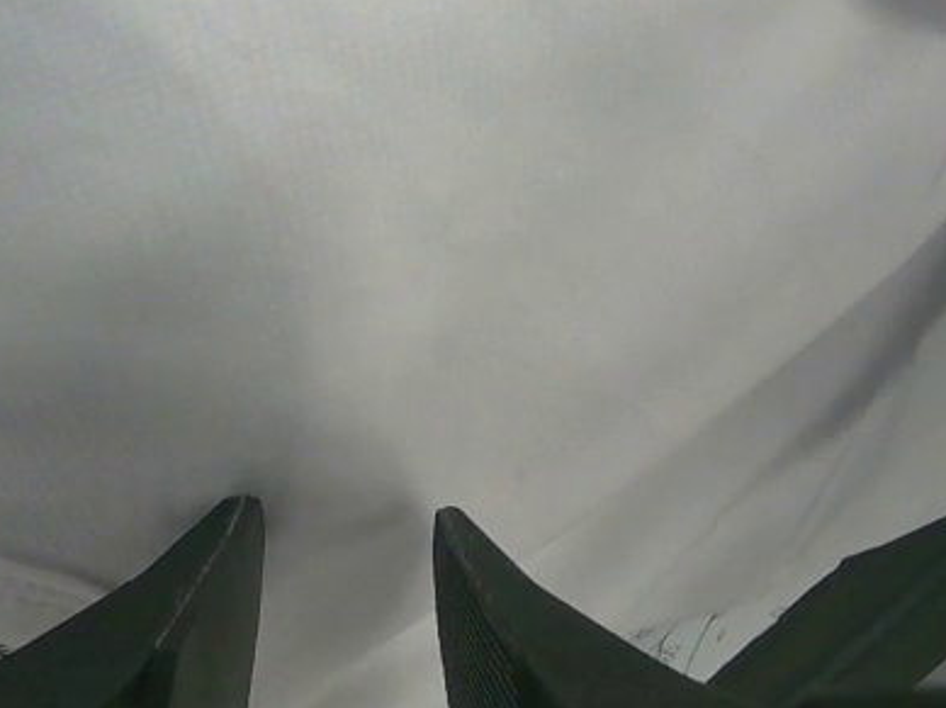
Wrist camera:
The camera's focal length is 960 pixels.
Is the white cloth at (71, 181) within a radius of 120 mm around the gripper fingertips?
Yes.
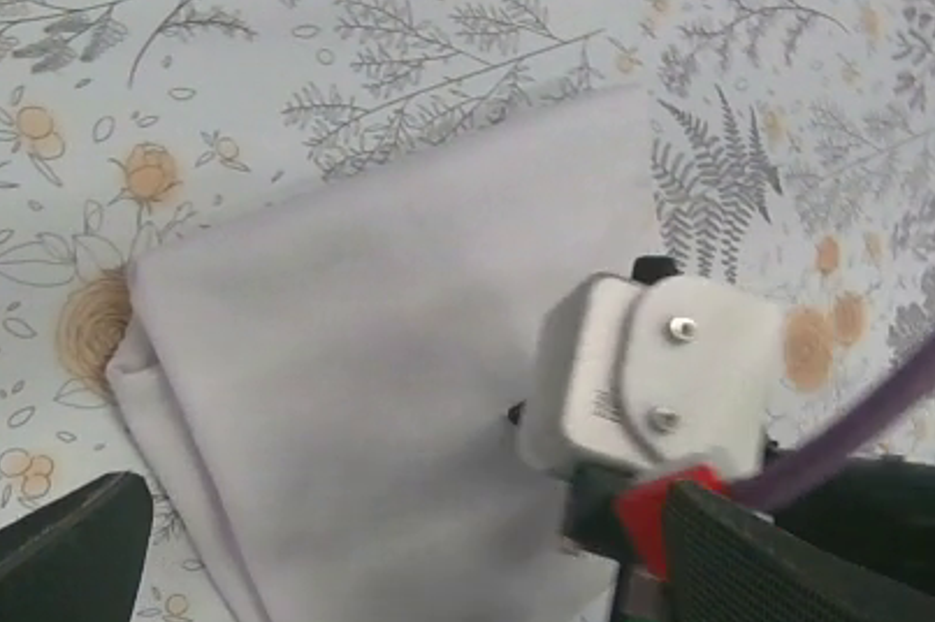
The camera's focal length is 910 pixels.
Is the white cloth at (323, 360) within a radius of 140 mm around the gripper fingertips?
No.
